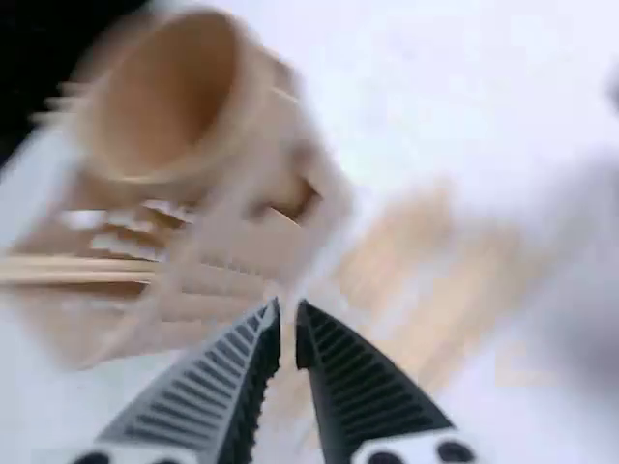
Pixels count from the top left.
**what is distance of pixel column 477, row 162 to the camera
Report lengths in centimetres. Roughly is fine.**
around 31 centimetres

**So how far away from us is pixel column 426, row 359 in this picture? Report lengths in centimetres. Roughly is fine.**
around 29 centimetres

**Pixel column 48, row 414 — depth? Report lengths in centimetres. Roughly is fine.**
around 37 centimetres

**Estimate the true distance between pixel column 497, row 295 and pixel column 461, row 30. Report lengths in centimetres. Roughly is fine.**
around 21 centimetres

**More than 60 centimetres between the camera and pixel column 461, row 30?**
no

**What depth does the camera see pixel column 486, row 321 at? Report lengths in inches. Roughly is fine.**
around 11 inches

